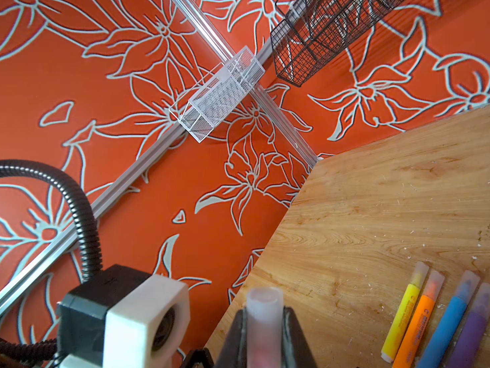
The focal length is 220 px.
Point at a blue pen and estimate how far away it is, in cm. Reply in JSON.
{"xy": [441, 337], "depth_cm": 25.2}
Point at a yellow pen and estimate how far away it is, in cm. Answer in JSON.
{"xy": [406, 307], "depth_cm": 29.7}
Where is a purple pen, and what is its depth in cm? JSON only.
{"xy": [463, 354], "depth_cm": 23.1}
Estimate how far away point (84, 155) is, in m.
0.552
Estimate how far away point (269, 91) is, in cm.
79.7
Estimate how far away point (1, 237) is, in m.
0.468
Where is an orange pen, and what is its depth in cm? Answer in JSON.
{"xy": [404, 360], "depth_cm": 26.3}
